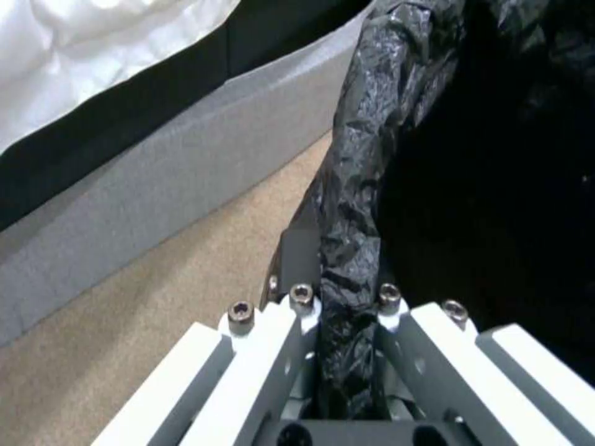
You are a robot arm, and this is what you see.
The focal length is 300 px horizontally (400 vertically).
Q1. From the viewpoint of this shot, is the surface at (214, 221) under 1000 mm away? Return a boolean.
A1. true

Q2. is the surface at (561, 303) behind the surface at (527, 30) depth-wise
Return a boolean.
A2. true

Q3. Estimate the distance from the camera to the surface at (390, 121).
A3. 116 mm

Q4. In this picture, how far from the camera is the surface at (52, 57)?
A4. 248 mm

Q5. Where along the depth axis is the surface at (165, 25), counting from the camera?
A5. 311 mm

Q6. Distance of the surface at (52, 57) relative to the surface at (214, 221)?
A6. 365 mm

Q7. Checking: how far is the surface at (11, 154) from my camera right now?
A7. 276 mm

